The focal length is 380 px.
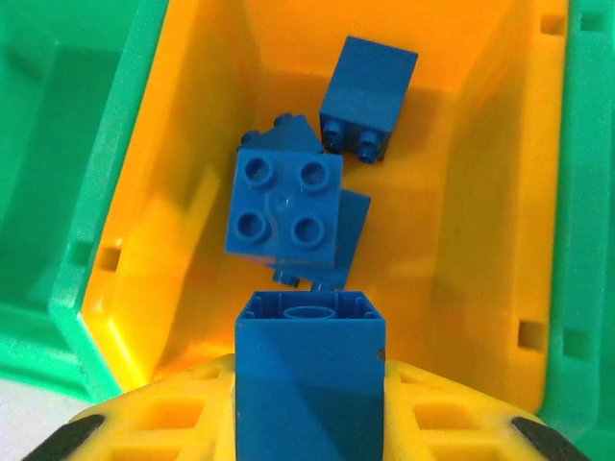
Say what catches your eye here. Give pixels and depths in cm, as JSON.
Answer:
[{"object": "yellow-orange container", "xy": [191, 144], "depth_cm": 12.9}, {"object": "blue lego", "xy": [310, 371], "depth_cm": 7.6}]

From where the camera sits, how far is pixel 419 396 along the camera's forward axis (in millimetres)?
71

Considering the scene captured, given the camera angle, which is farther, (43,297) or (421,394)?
(43,297)

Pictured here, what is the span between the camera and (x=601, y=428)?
3.50 inches

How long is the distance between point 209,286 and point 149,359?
0.046 m

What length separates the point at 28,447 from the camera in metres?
0.176

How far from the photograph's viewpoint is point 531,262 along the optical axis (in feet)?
0.316

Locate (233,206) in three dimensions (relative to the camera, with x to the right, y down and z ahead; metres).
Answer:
(-0.022, -0.008, 0.113)

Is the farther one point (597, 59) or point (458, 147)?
point (458, 147)

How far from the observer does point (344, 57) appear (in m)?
0.159

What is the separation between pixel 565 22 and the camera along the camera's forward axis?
4.26 inches

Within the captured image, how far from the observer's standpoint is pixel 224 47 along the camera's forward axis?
140mm

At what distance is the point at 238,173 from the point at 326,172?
26 millimetres

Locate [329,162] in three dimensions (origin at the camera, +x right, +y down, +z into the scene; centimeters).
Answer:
(0.7, -2.1, 11.3)

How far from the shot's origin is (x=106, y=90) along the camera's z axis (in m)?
0.203

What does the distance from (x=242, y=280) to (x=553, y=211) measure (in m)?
0.125

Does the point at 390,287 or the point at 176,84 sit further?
the point at 390,287

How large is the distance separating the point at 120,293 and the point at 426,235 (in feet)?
0.424
